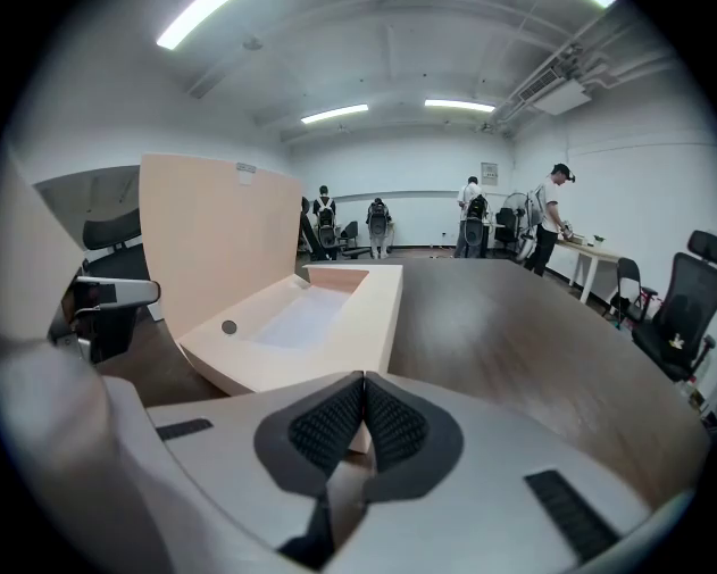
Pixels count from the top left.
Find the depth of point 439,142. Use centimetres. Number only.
304.2
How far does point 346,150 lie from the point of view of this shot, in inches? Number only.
141.4
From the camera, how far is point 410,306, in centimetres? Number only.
31.8
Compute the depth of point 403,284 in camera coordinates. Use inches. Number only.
16.3
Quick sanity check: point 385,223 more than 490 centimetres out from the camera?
No
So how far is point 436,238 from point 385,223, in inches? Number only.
68.2
